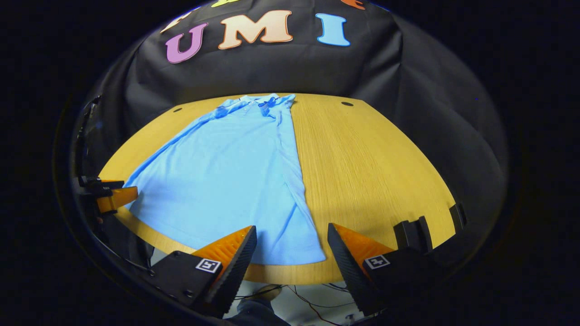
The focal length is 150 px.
Comparing the surface at (x=313, y=115) and the surface at (x=187, y=88), the more distant object is the surface at (x=187, y=88).
The surface at (x=263, y=62) is at a depth of 51.3 centimetres.
Going straight from the surface at (x=299, y=190) to the surface at (x=313, y=115) covers 31.7 centimetres.
Seen from the camera, the surface at (x=256, y=273) lies at a depth of 11.9 centimetres.
The surface at (x=251, y=174) appears at a camera distance of 23.4 centimetres.
The surface at (x=289, y=161) has a depth from the camera of 25.5 centimetres.
The depth at the surface at (x=299, y=190) is 20.9 centimetres.
